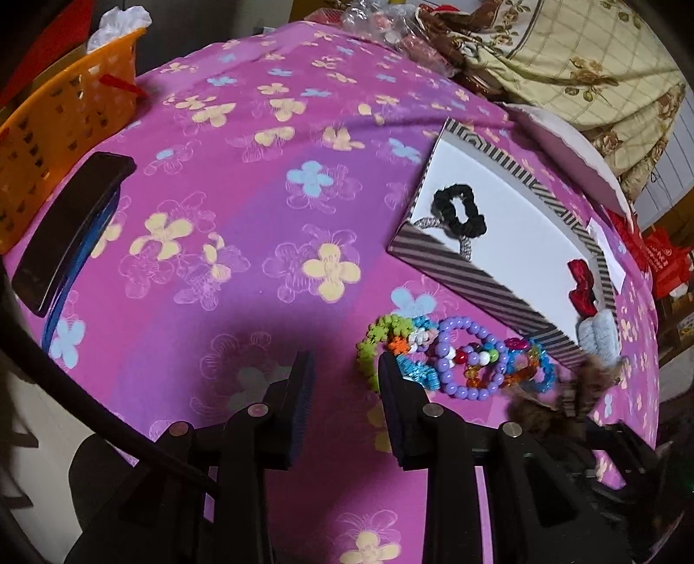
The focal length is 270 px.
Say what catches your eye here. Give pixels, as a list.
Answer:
- lilac round-bead bracelet (469, 360)
- thin grey hair tie (464, 244)
- black ruffled scrunchie (459, 213)
- green flower-bead bracelet (372, 347)

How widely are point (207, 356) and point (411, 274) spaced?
0.490ft

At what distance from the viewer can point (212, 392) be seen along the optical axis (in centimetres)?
12.8

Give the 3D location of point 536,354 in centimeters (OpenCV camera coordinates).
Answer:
(16.7, 5.6, 18.8)

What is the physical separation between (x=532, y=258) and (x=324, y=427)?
0.278 meters

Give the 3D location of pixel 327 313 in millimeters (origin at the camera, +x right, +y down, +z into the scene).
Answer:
(-13, 14, 166)

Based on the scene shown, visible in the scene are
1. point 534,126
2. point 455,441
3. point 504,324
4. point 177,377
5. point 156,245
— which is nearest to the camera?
point 455,441

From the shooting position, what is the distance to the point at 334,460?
0.426 ft

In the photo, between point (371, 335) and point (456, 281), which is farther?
point (456, 281)

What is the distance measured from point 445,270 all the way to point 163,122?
0.321m

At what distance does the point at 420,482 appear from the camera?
134 millimetres

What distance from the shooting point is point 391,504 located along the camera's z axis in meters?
0.124

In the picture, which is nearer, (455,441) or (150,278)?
(455,441)

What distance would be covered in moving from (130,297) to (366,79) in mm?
452

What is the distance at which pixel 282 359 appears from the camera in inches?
5.78

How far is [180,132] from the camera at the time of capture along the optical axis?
0.193m

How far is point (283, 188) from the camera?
0.644 feet

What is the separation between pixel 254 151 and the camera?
7.95 inches
